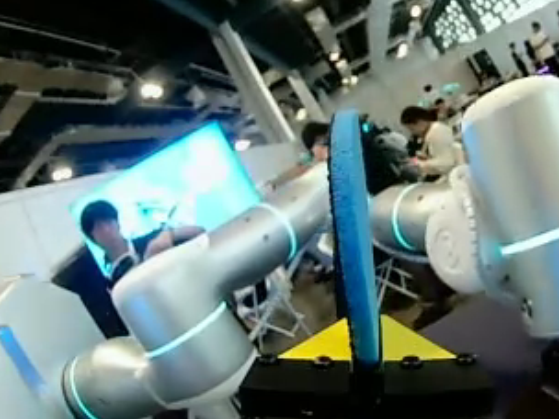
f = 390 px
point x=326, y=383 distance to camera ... 0.08 m
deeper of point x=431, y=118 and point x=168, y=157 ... point x=431, y=118
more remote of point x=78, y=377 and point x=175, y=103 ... point x=175, y=103
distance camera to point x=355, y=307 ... 0.09 m
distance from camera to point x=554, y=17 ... 5.39 m
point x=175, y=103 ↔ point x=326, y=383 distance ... 7.14 m
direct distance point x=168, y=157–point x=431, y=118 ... 1.84 m
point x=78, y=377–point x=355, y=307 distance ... 0.53 m
